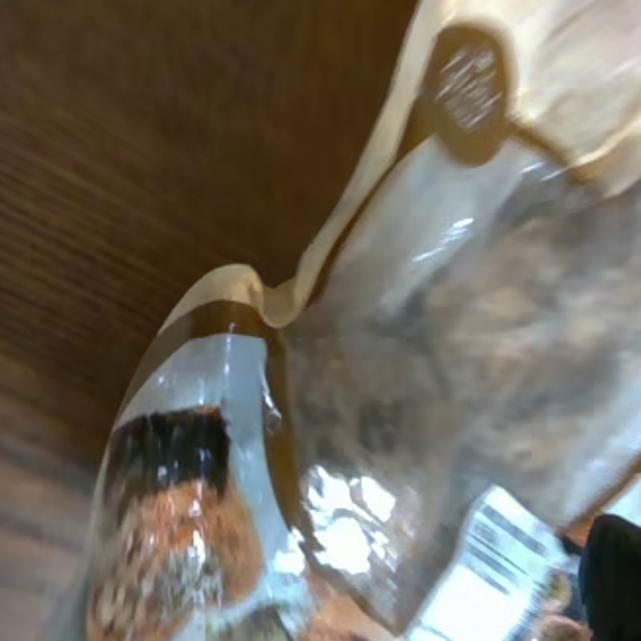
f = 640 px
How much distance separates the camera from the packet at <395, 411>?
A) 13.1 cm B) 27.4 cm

A

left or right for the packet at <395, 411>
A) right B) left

A

